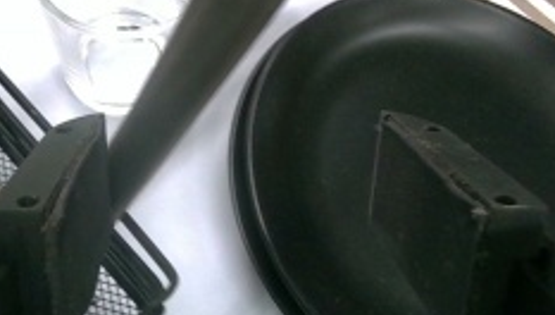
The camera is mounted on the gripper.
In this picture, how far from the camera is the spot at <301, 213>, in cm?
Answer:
about 24.5 centimeters
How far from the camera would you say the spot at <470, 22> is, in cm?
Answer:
about 30.6 centimeters
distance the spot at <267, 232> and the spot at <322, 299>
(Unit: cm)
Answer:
about 3.6 centimeters
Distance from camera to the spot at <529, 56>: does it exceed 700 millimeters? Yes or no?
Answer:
no
